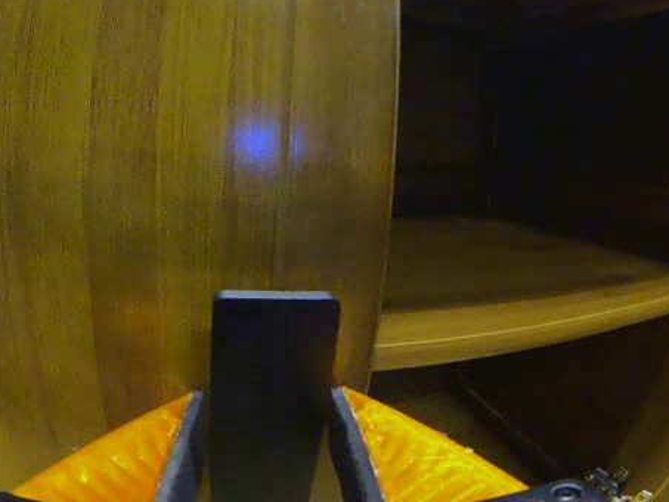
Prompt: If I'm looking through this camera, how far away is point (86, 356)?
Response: In this image, the depth of point (86, 356) is roughly 12.5cm.

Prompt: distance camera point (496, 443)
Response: The camera is separated from point (496, 443) by 47.5cm.

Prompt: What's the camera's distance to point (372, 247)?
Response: Point (372, 247) lies at roughly 13.8cm from the camera.

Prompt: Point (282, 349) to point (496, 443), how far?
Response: Between point (282, 349) and point (496, 443), the distance is 46.0cm.

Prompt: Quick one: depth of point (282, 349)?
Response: In camera coordinates, point (282, 349) has a depth of 12.4cm.

